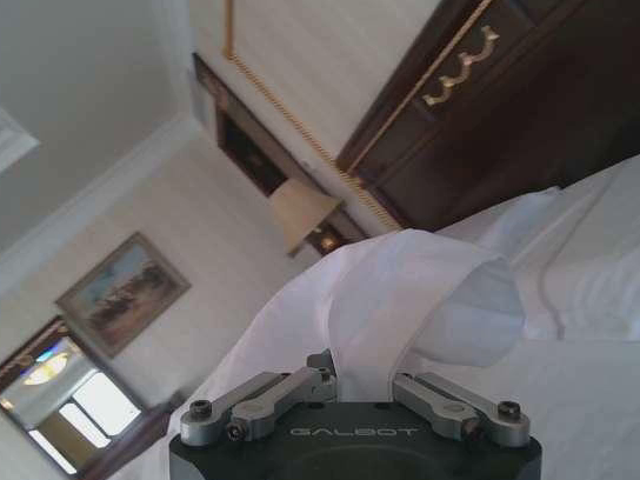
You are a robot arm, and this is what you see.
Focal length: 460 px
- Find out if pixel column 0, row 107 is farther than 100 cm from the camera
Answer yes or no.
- yes
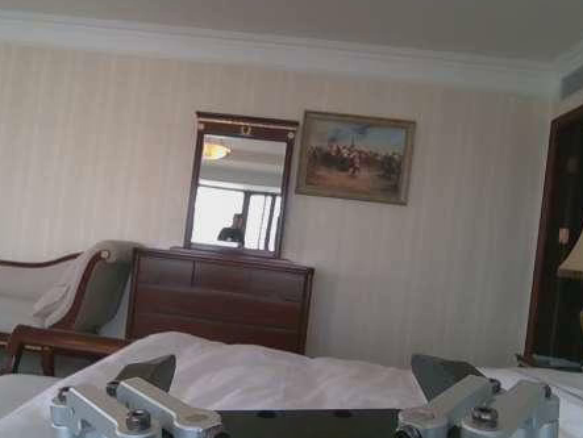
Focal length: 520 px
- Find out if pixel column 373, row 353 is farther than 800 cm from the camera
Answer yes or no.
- no
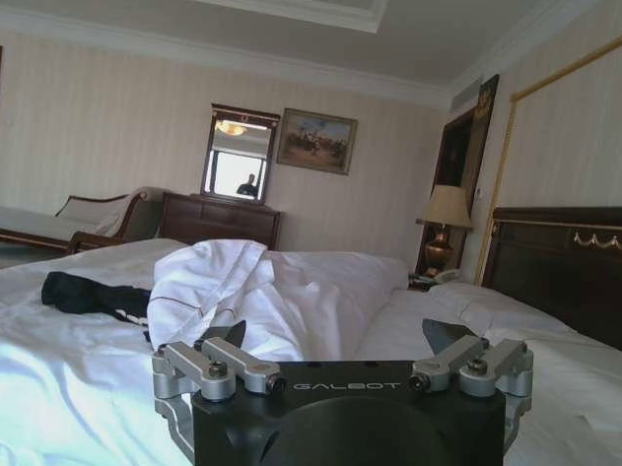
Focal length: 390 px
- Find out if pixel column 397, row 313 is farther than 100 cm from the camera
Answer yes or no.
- yes
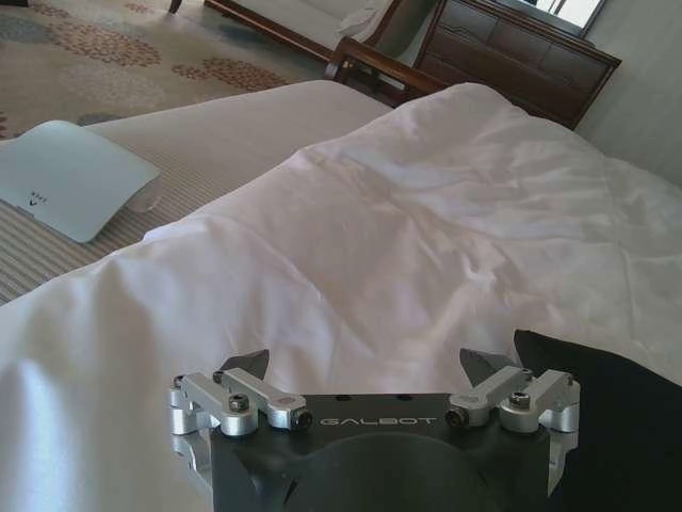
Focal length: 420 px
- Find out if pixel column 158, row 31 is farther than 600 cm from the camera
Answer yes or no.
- no
